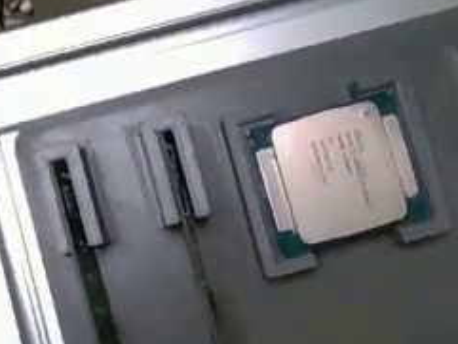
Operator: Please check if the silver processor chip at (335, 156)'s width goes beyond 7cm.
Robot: No
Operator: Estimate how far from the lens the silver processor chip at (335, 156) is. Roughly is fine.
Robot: 0.25m, roughly.
